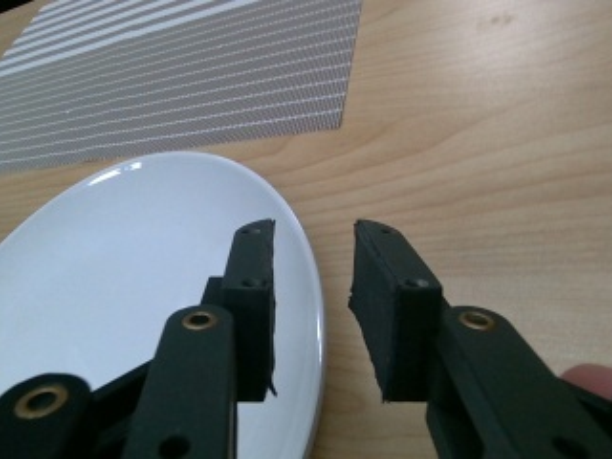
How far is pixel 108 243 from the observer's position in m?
0.214

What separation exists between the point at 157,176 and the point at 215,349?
6.50 inches

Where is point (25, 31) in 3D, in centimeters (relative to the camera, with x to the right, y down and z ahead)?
(-35.0, -24.8, 49.4)

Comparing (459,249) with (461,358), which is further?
(459,249)

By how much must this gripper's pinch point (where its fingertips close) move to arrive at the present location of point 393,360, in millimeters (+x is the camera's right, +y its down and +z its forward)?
(14, 16, -35)

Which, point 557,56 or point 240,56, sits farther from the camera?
point 240,56

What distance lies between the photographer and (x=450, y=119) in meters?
0.197

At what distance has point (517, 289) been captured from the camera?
148 millimetres

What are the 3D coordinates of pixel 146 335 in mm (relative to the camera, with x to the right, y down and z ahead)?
(-73, 48, 184)

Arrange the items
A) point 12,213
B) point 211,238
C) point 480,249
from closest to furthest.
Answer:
point 480,249, point 211,238, point 12,213

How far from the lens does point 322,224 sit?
0.620ft

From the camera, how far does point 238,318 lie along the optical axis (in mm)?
76

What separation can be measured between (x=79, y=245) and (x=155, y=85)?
0.149m

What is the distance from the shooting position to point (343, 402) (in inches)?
5.72

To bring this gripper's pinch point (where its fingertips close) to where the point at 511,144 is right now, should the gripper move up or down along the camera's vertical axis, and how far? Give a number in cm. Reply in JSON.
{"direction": "up", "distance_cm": 4.4}

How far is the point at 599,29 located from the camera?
0.197 m

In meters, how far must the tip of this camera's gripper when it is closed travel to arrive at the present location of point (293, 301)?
0.042

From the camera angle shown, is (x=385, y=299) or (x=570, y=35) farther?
(x=570, y=35)

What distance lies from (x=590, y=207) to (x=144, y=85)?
0.968 feet

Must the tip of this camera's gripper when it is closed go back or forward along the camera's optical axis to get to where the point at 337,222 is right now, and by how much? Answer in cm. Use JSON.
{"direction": "forward", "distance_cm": 7.4}

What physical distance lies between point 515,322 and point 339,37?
19.8cm

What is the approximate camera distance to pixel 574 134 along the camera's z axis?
0.173 meters

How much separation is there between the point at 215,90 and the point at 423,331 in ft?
0.793

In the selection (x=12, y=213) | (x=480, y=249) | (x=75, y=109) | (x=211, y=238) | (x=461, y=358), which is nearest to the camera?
(x=461, y=358)

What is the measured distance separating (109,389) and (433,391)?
0.056 meters

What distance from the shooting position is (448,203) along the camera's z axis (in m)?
0.174

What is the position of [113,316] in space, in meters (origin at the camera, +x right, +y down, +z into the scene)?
(-0.094, 0.042, 0.196)
